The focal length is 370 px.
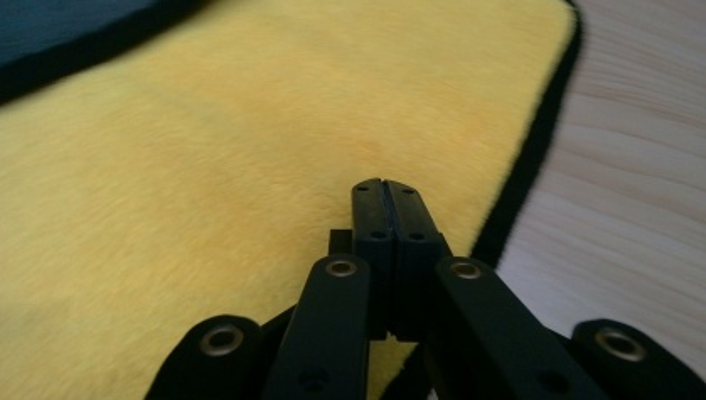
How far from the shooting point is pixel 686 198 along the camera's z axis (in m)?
0.129

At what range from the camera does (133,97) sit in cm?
11.8

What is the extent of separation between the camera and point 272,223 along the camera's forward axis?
99mm

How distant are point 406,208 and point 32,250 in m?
0.095

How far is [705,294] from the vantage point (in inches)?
4.54

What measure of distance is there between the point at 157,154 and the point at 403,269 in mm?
78

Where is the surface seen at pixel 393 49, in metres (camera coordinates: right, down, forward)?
(0.016, -0.060, 0.146)

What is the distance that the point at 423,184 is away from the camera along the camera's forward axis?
0.111 meters

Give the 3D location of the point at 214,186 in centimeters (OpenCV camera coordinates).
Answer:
(-3.8, -0.4, 10.2)

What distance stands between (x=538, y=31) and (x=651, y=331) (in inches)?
5.02

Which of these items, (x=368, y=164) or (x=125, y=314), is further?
(x=368, y=164)

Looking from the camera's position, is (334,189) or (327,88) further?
(327,88)

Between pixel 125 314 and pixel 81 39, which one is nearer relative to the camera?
pixel 125 314

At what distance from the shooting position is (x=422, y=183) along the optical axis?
0.112m

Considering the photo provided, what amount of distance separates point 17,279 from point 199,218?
0.147 ft

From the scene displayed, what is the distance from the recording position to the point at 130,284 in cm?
9.0

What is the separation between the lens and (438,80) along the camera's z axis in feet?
0.473

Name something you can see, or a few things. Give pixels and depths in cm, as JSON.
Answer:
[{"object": "black hem", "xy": [536, 157], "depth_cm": 13.4}]
